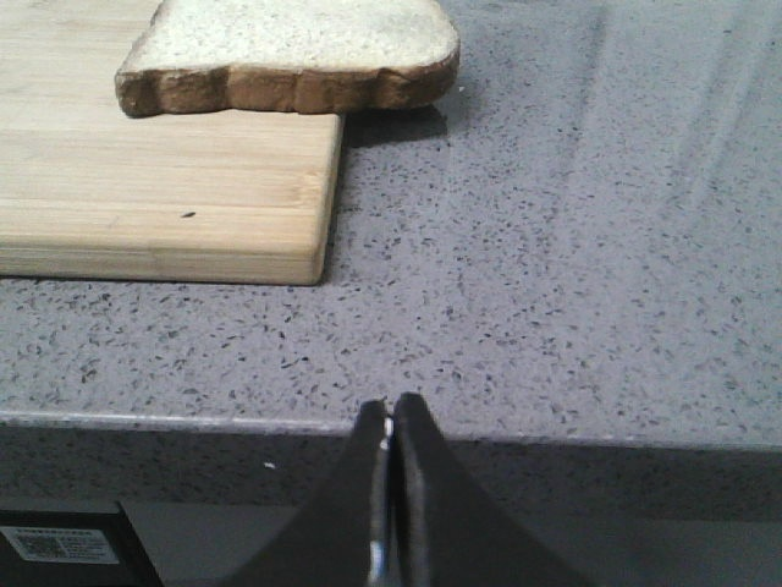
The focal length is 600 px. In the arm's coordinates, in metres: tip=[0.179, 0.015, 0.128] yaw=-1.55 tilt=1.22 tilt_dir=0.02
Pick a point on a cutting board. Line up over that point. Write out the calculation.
Cutting board: at (158, 158)
Spot straight below the gripper: (402, 515)
Error right in the picture ≈ -0.085 m
Error up in the picture ≈ 0.125 m
Picture right, in the arm's axes = (cos(yaw), sin(yaw)) = (cos(-1.55), sin(-1.55)) = (0.021, -1.000)
Picture up, in the arm's axes = (-sin(yaw), cos(yaw)) = (1.000, 0.021)
Move = error right × picture right + error up × picture up = -0.085 × (0.021, -1.000) + 0.125 × (1.000, 0.021) = (0.123, 0.088) m
Target = tip + move = (0.179, 0.015) + (0.123, 0.088) = (0.302, 0.103) m
Length of the move = √(0.123² + 0.088²) = 0.151 m
Lined up already (within 0.02 m)? 0.151 ≥ 0.02, so no
